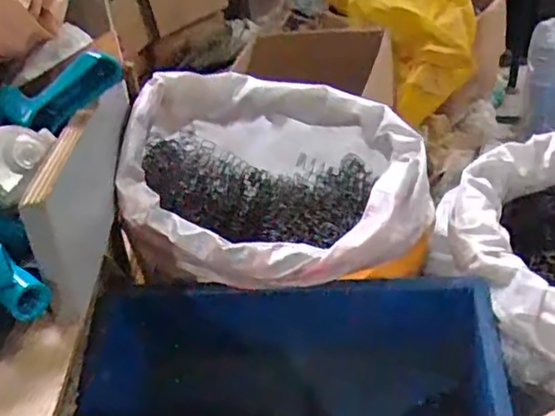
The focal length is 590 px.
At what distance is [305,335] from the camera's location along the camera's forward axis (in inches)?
26.06

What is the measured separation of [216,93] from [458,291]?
1.746ft

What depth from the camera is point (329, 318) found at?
25.42 inches

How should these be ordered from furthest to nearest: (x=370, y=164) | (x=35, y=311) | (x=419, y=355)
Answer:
(x=370, y=164) → (x=419, y=355) → (x=35, y=311)

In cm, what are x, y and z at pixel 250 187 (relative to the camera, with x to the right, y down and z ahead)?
(-4.7, -3.6, 102.4)

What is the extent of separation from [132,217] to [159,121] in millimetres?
340

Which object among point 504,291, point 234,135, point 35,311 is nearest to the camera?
point 35,311

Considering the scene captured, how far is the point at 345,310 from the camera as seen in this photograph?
2.087 ft

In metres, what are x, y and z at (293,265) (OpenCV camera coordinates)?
(0.016, 0.056, 0.572)

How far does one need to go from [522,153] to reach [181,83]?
0.513 m

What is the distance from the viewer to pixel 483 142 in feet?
8.295

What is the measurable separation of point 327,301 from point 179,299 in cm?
16.6

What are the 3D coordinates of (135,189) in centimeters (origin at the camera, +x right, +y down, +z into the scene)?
(-16.5, -2.1, 69.1)

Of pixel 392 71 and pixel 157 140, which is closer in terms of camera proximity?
pixel 157 140

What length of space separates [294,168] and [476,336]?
50.1 cm

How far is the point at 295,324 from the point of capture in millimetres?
660

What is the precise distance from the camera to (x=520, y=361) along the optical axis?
1.910ft

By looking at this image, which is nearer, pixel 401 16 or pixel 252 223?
pixel 252 223

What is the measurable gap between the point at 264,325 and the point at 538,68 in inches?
86.31

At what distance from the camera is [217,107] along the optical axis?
966 mm

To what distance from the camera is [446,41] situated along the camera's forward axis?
2.396 m

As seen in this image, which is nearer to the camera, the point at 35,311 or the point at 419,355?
the point at 35,311

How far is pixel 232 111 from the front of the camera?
3.172ft
